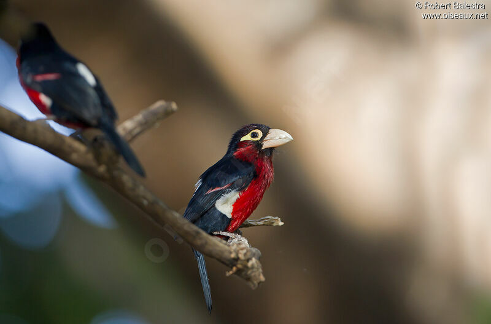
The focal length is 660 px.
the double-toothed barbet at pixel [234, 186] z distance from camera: 0.85 m.
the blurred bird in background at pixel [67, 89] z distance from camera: 0.61 m.
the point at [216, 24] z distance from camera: 1.12 m.
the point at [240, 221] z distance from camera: 0.84 m.
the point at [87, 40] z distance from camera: 1.06 m.
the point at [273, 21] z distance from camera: 1.16 m.
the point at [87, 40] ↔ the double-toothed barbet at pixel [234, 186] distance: 0.40 m.
